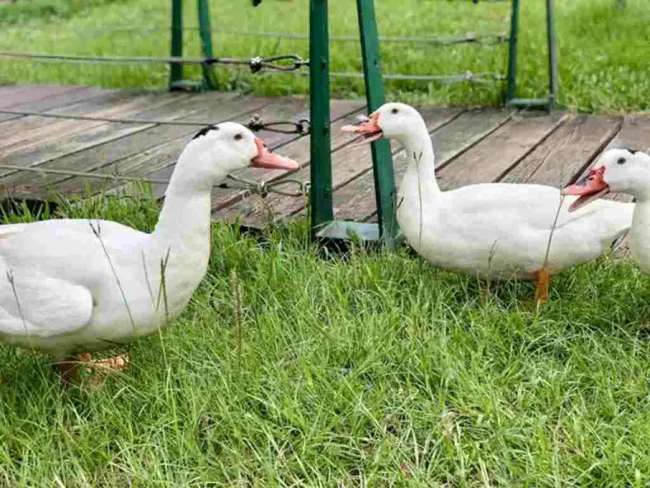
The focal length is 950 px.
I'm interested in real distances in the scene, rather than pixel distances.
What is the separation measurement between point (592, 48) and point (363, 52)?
3411 millimetres

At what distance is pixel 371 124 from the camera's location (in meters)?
2.70

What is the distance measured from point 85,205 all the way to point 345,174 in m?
1.17

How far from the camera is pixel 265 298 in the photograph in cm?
266

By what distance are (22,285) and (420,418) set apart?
93cm

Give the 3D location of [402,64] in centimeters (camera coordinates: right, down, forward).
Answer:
(48, -111, 589)

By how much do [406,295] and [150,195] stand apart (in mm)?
1127

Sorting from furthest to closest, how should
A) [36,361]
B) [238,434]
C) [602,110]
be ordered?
1. [602,110]
2. [36,361]
3. [238,434]

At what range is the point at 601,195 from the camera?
2449 mm

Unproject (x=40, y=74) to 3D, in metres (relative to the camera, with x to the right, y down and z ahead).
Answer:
(-1.99, -1.18, 6.65)

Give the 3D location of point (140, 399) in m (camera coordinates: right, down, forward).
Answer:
(-0.42, 0.35, 2.17)

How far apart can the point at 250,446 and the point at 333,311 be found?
2.13ft

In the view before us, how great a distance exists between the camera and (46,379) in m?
2.29

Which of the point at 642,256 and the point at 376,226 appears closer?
the point at 642,256

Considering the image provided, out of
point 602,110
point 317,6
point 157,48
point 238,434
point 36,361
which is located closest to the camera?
point 238,434

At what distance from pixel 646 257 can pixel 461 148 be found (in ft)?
6.59

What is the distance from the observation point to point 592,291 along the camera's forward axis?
2648mm

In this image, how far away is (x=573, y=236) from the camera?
2508mm

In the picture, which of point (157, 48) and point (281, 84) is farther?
point (157, 48)

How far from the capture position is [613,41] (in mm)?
6094

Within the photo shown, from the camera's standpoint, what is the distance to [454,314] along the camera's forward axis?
2479 mm

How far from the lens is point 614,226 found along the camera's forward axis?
99.2 inches

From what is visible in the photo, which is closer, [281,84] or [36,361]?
[36,361]
